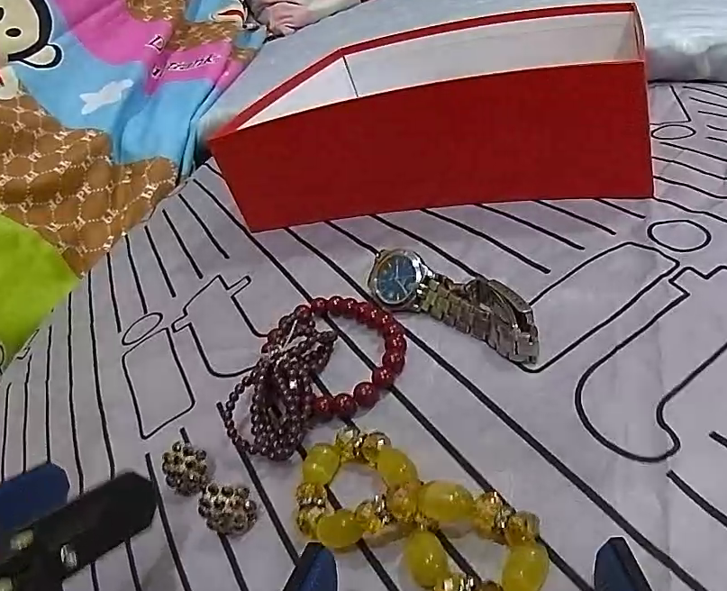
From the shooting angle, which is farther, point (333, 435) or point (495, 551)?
point (333, 435)

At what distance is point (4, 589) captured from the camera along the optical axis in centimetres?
8.7

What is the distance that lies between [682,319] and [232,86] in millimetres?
598

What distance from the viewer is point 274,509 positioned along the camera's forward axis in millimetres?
166

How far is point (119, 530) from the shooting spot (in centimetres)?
14.0

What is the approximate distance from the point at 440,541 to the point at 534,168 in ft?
0.580

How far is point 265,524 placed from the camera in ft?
0.533

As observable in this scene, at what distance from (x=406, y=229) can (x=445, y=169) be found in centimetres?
3.5

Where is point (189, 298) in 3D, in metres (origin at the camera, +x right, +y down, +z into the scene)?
(-0.097, -0.001, 0.304)

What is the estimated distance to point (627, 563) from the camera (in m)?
0.090

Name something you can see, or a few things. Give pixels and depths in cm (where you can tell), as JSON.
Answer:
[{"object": "metal watch", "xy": [456, 302], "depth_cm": 20.1}, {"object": "dark purple bead strand", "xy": [280, 392]}, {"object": "yellow bead bracelet", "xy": [429, 523]}, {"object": "red bead bracelet", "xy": [375, 360]}]

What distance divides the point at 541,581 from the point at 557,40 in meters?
0.369

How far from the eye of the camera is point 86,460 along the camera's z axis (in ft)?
0.740

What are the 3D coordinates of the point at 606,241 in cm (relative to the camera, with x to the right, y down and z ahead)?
(9.7, -2.5, 21.2)

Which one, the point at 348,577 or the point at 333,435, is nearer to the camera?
the point at 348,577

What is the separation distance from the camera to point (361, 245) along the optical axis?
27.2cm

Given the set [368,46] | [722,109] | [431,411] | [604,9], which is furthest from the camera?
[368,46]

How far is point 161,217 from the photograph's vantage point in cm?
44.9
